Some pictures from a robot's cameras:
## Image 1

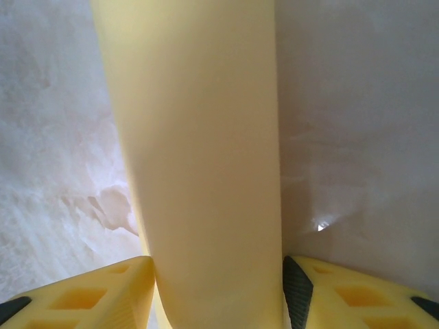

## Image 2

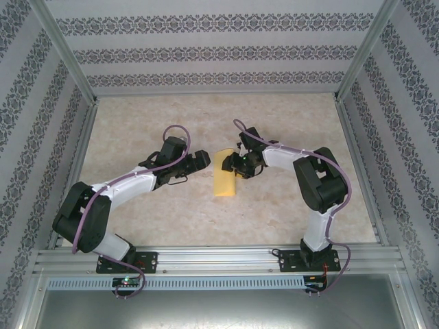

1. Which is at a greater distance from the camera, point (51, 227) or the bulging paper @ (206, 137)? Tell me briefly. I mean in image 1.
Probably point (51, 227).
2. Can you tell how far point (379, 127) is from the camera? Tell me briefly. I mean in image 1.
6.5 cm or so.
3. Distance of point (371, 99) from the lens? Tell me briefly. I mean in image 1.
Estimated at 6.4 cm.
